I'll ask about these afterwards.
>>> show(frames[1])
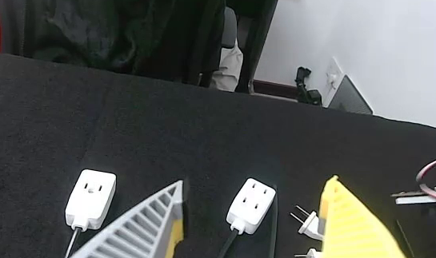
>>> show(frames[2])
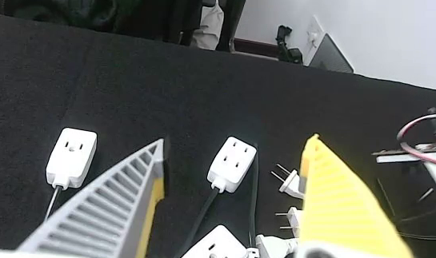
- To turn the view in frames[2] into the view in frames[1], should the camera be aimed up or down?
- Up.
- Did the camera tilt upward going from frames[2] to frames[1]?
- Yes.
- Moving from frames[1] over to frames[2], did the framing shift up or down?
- Down.
